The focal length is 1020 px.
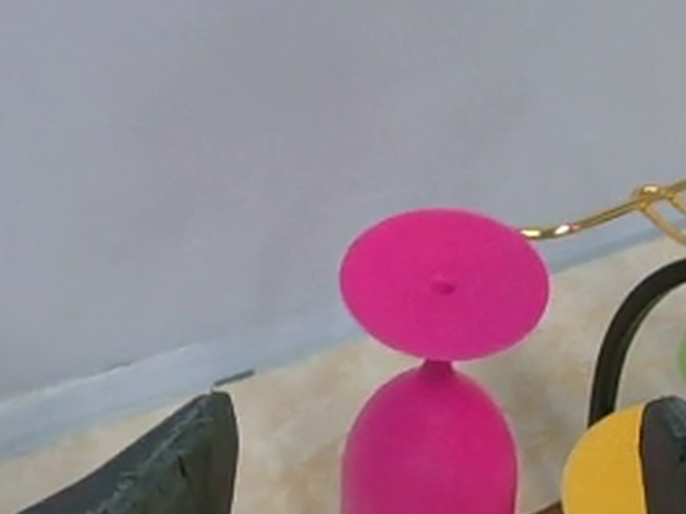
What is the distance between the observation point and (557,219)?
0.739 meters

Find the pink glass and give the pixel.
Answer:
(427,476)

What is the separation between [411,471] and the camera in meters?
0.406

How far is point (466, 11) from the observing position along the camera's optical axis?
22.77 inches

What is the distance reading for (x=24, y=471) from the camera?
60.8 centimetres

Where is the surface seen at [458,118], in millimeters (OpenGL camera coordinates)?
(73, 86, -632)

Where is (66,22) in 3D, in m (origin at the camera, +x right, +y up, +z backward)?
(-0.127, 0.109, -0.487)

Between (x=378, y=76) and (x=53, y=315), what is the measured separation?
0.765 ft

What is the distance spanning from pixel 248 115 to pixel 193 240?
0.088 meters

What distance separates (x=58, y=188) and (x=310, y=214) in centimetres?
15.6

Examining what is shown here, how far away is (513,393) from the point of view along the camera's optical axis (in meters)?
0.648

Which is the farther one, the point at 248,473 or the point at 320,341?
the point at 320,341

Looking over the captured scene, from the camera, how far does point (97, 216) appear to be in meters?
0.571

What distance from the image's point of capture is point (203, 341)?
66.7 cm

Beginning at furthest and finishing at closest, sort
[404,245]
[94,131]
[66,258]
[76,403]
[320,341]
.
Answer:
[320,341]
[76,403]
[66,258]
[94,131]
[404,245]

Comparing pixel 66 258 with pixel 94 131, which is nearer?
pixel 94 131

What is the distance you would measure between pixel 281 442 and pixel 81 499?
52.3 centimetres

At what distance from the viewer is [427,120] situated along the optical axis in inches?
24.49
